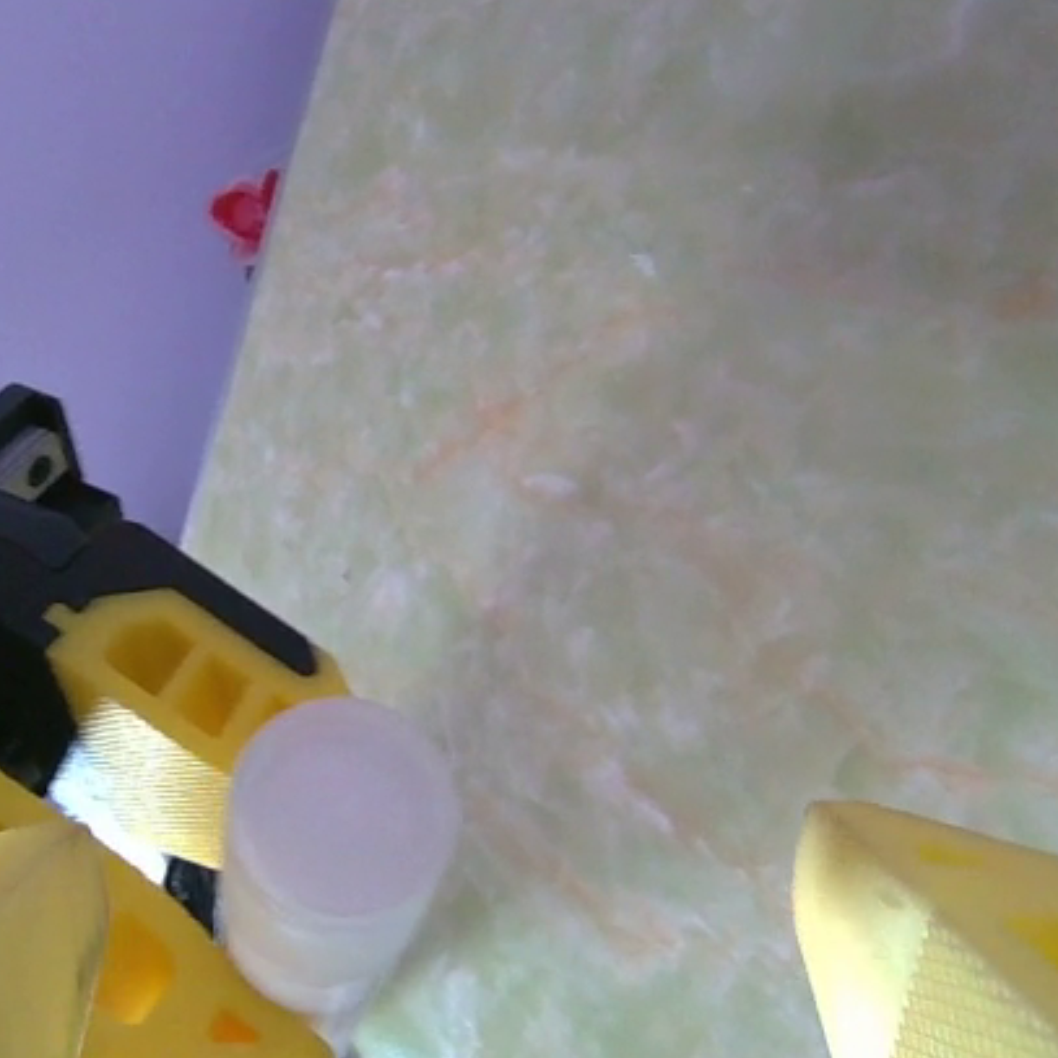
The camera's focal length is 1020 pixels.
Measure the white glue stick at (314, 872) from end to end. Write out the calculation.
Physical span ≈ 3.8 cm
Edge pixels: (257, 987), (394, 712)
Apparent span = sqrt((394 - 257)^2 + (987 - 712)^2) = 307 px
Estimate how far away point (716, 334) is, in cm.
33.1
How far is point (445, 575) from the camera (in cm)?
43.0
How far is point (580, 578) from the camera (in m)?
0.37
